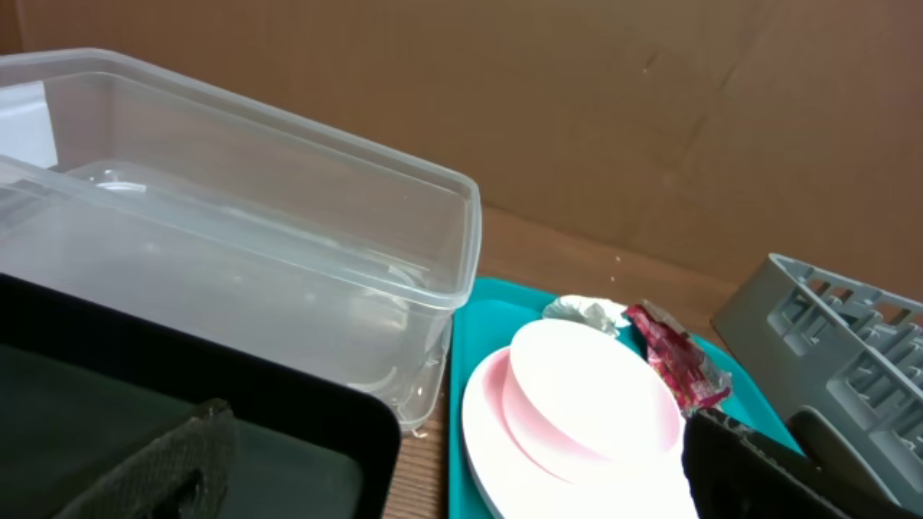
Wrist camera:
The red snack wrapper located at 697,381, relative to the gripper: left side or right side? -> Right
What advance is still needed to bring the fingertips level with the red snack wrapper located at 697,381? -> 23.0 cm
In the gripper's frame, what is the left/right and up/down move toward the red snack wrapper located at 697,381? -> 19.3 cm right; 18.5 cm down
